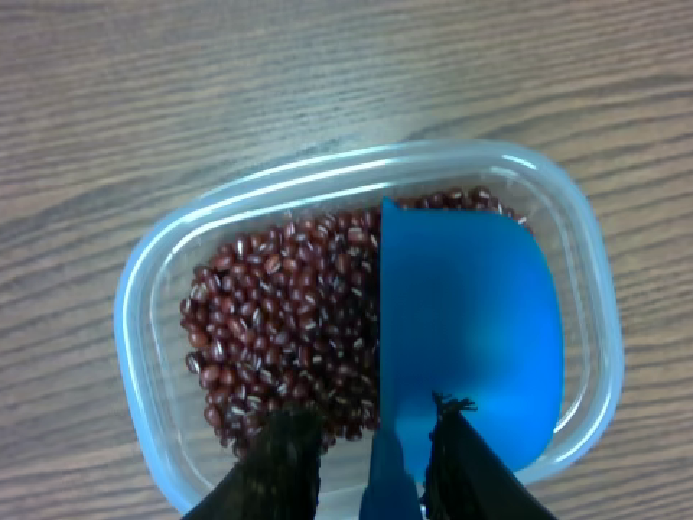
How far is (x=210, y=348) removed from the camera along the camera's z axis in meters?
0.177

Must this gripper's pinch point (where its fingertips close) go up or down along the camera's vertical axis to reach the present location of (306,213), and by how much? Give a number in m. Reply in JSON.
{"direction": "up", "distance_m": 0.051}

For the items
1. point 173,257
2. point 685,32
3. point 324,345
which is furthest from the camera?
point 685,32

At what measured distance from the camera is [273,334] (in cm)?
17.6

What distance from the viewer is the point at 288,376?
0.178 metres

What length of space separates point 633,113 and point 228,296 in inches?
8.12

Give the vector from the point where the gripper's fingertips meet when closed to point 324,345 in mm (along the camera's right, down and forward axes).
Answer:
(-15, -2, 84)

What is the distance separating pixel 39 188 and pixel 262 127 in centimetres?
10.5

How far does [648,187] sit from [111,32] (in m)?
0.264

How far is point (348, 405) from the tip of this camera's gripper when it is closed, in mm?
92

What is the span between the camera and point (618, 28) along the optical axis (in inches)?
8.52

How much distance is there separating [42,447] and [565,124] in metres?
0.290

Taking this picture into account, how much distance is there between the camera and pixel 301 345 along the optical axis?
0.177 meters

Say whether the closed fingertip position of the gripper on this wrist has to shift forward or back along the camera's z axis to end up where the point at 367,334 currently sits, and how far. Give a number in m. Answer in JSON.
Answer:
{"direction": "forward", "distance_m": 0.087}

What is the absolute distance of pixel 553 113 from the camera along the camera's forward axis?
0.716 ft

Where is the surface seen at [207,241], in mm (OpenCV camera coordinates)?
(-48, -6, 166)

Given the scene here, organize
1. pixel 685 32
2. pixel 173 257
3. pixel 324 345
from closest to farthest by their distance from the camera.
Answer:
pixel 173 257, pixel 324 345, pixel 685 32

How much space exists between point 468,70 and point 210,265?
0.148m

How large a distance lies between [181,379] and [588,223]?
14.7 cm

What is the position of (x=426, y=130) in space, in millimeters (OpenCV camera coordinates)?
(38, -61, 220)

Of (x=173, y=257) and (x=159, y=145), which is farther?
(x=159, y=145)

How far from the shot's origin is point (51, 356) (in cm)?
22.6

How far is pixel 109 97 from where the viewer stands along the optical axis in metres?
0.221

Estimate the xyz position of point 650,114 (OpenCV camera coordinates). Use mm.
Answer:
(149, -71, 218)

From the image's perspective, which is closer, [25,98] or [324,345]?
[324,345]

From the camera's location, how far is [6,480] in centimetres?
22.8
